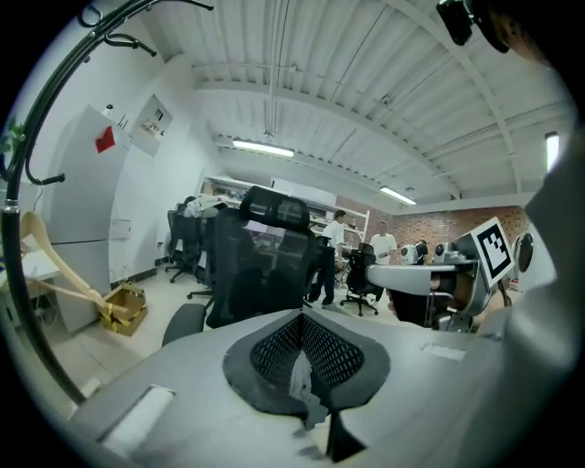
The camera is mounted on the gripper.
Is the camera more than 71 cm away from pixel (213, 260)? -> yes
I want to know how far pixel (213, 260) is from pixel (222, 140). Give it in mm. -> Somewhere around 2938 mm.
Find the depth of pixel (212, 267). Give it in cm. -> About 119.9 cm from the camera.
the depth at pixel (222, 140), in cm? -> 258.4 cm, roughly.
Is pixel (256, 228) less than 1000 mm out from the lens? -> yes
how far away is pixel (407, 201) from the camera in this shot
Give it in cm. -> 276.6 cm.
